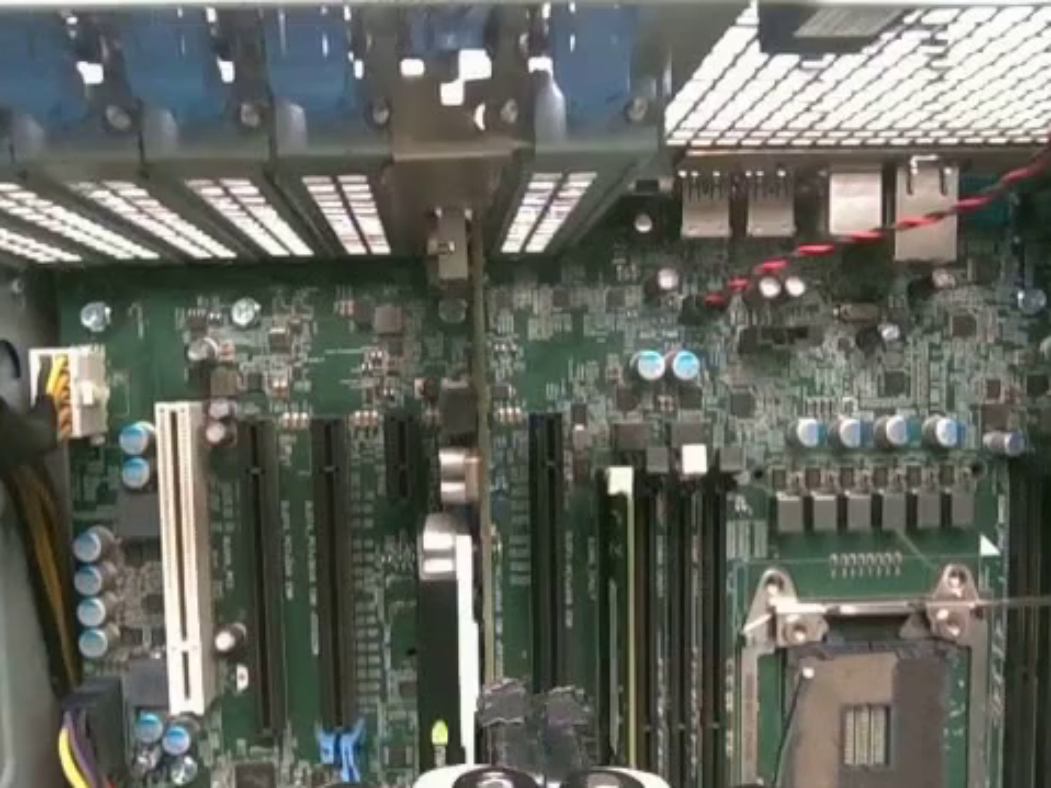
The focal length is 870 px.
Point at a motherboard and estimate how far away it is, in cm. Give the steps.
Location: (729, 479)
Edges: (76, 547), (1015, 525)
Size in the image = √((1015 - 76)² + (547 - 525)²) = 939 px
Real size ≈ 27.5 cm
Distance = focal length · real size / size in the image = 870 · 27.5 / 939 = 25.5 cm
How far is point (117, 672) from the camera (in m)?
0.25
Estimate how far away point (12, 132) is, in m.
0.13
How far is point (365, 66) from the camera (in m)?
0.13
